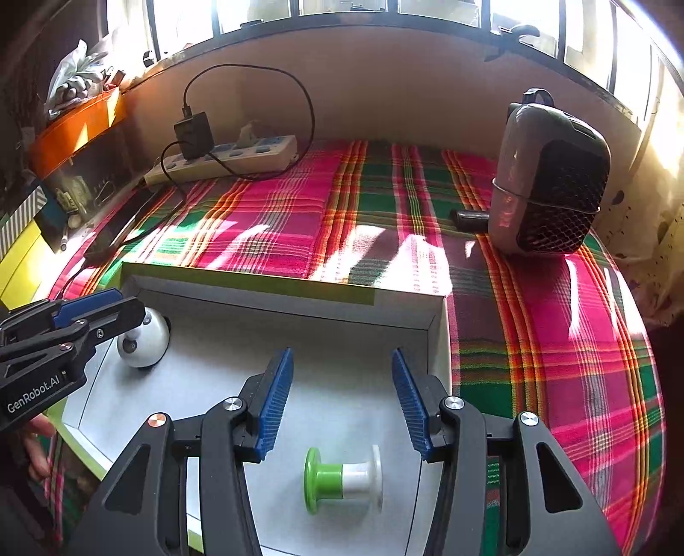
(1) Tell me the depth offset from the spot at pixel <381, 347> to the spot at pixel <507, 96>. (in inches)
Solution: The extra depth of the spot at pixel <507, 96> over the spot at pixel <381, 347> is 4.2 inches.
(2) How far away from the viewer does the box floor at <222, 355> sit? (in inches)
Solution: The z-distance from the camera to the box floor at <222, 355> is 5.9 inches.
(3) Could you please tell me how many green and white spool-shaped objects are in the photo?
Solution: Just one
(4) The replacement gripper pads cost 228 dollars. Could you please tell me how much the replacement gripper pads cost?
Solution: 228 dollars
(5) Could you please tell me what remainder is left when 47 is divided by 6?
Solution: The remainder is 5.
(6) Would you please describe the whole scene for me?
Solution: Black gripper fingers with blue pads reach over a shallow open box with a pale interior, set on a colourful plaid cloth. Behind it are a power strip with a plugged-in adapter and a grey and black device, with bright windows above the wall at the back.
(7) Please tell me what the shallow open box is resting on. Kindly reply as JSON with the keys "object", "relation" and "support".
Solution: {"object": "shallow open box", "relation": "on", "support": "plaid cloth"}
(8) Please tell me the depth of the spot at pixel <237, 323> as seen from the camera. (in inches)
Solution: The distance between the lens and the spot at pixel <237, 323> is 6.4 inches.
